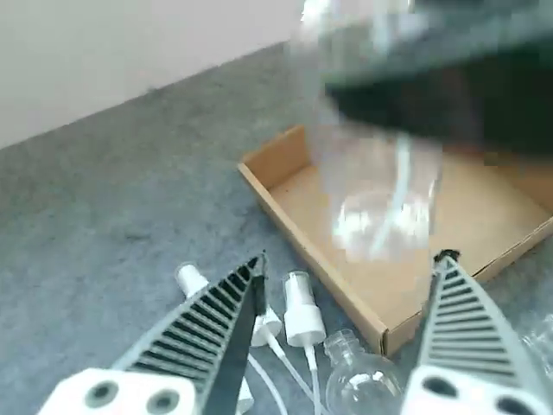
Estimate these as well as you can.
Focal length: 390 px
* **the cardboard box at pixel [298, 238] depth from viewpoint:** 9.1 in
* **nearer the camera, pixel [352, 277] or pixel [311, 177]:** Pixel [352, 277]
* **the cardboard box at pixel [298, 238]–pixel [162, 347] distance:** 5.8 in
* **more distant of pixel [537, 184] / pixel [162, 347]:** Pixel [537, 184]
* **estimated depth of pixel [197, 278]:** 10.2 in
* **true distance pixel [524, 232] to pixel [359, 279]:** 4.2 in
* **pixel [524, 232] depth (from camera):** 9.6 in
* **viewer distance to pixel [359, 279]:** 9.8 in
